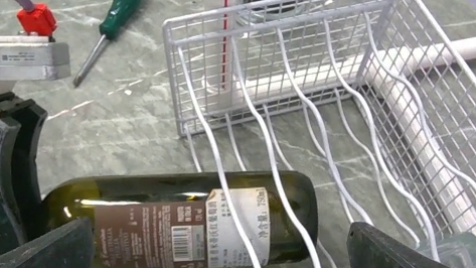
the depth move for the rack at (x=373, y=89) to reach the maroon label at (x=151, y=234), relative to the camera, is closer
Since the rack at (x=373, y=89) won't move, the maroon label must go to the right in the image to meet it.
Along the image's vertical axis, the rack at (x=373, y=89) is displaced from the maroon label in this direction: up.
